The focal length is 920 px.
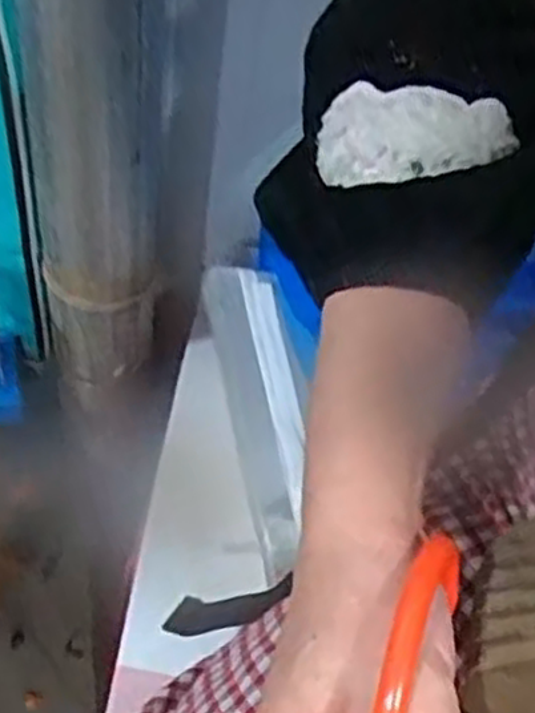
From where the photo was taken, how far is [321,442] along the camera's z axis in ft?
0.985

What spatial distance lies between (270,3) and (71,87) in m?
0.152

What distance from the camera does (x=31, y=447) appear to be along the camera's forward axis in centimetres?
76.3

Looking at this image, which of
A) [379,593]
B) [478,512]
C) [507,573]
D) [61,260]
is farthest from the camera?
[61,260]

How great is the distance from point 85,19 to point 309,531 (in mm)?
294

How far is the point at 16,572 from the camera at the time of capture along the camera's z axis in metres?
0.846

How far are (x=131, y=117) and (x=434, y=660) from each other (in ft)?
1.191

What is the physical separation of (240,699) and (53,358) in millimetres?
374

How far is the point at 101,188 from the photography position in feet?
1.791

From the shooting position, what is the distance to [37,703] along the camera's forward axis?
85.1 centimetres

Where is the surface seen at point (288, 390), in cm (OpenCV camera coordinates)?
(1.3, 2.3, 59.9)

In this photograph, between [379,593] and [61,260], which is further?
[61,260]

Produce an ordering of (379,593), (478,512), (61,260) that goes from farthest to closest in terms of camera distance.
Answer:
1. (61,260)
2. (478,512)
3. (379,593)

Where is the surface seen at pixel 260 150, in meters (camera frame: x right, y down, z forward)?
(-0.007, -0.139, 0.672)

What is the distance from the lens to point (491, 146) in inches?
12.44

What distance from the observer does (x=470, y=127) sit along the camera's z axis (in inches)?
12.28

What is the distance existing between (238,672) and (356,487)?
0.539 feet

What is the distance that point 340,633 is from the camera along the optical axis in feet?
0.868

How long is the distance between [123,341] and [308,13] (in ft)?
0.773

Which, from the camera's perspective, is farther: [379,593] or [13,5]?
[13,5]

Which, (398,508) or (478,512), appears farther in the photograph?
(478,512)

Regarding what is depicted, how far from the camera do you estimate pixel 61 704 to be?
88.1 cm

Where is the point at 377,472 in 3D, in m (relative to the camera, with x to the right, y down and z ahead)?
(0.035, 0.038, 0.295)
